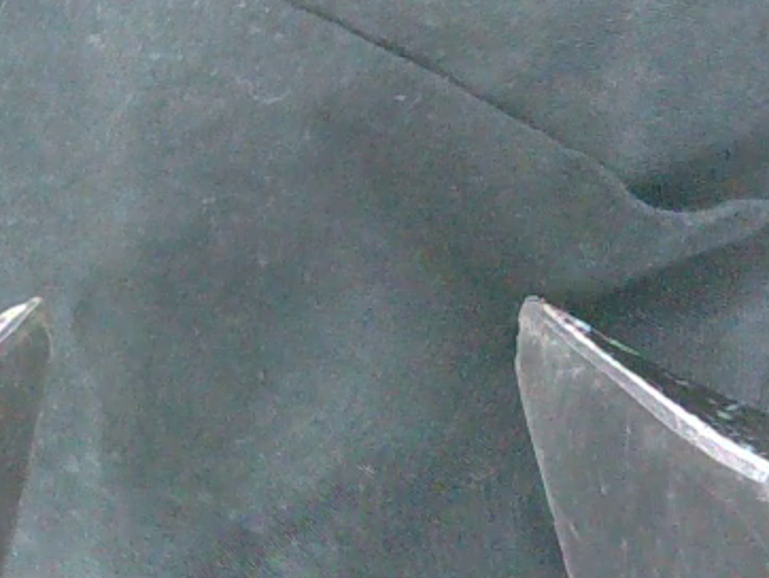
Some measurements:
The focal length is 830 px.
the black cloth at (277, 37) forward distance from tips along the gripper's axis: 5.9 cm
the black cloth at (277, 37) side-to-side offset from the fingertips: left: 0.1 cm
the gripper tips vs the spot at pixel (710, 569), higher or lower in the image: higher
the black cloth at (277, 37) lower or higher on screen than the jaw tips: higher
